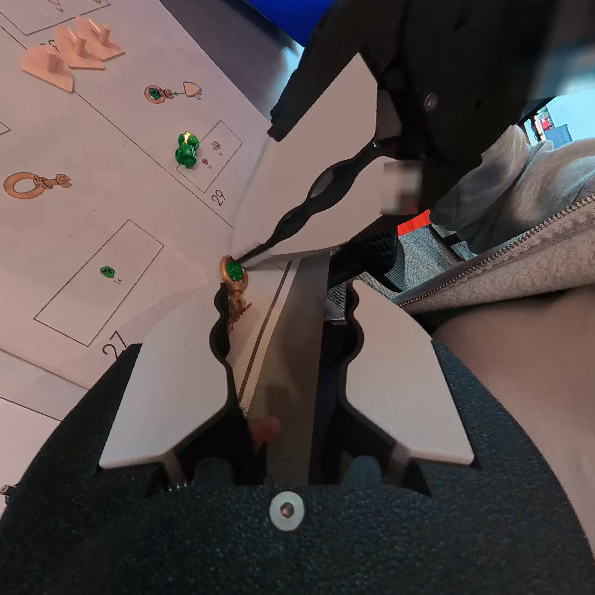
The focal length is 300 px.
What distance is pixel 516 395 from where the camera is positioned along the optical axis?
0.607 ft

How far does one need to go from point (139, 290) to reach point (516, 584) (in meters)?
0.129

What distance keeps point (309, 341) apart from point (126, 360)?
0.111 metres

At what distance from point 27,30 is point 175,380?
0.154 m

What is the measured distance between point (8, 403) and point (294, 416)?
0.114 metres

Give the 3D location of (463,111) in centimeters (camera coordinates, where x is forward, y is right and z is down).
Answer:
(12.6, 6.7, -7.6)

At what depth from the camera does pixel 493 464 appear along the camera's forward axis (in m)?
0.060

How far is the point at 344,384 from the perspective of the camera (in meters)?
0.077

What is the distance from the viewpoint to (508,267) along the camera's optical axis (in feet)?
0.695

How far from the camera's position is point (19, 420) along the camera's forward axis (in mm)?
84

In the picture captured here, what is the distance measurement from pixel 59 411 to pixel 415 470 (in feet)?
0.340

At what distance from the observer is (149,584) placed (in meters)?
0.041

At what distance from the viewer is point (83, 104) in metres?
0.124

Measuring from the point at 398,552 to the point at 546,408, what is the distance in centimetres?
18.1

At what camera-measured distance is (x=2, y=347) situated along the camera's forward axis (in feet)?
0.283

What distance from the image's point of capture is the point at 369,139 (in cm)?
12.3

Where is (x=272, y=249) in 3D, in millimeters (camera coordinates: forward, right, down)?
(140, -13, -22)

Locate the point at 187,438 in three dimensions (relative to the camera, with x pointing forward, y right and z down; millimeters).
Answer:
(63, -24, 31)
